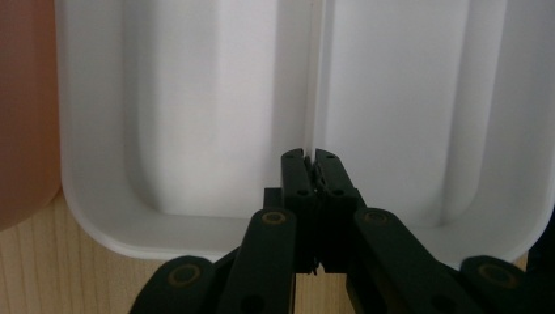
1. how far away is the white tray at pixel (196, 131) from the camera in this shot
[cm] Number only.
12
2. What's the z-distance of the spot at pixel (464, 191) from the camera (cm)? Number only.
12
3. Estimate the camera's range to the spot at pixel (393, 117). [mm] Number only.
118
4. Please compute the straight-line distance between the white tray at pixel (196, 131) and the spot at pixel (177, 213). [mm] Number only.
34
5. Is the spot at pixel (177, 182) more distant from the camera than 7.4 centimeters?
yes
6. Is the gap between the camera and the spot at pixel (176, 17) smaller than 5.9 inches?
yes
